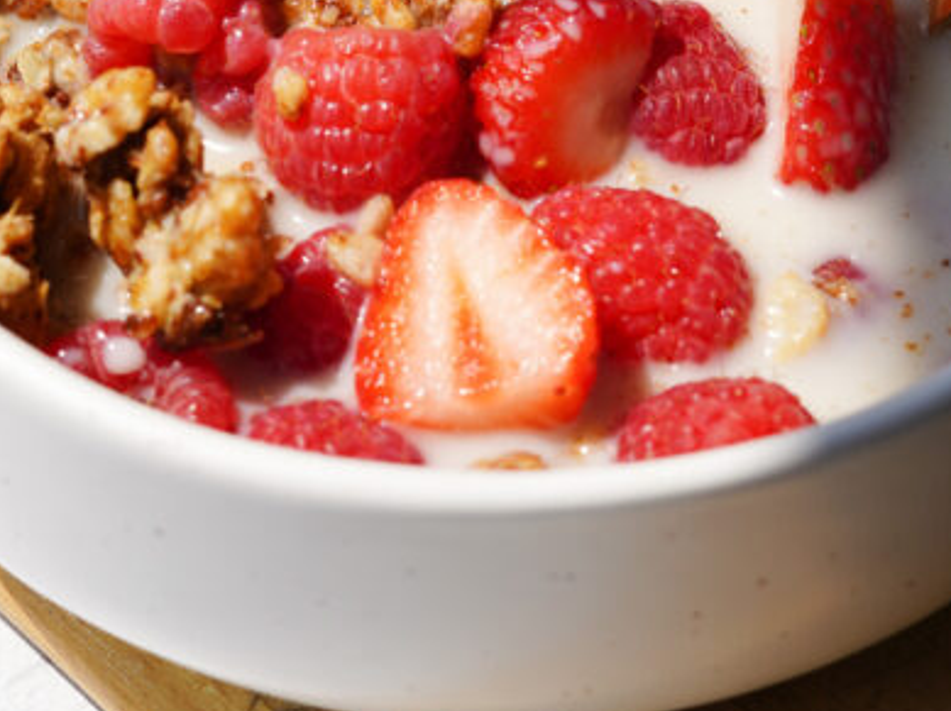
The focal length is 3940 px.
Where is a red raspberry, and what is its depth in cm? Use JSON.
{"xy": [651, 272], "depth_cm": 38.3}
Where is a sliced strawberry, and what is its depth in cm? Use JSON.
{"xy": [473, 318], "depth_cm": 37.8}
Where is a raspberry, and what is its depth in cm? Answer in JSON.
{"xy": [360, 113], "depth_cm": 39.0}
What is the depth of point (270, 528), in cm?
35.0
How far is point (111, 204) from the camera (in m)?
0.387
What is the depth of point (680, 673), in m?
0.360
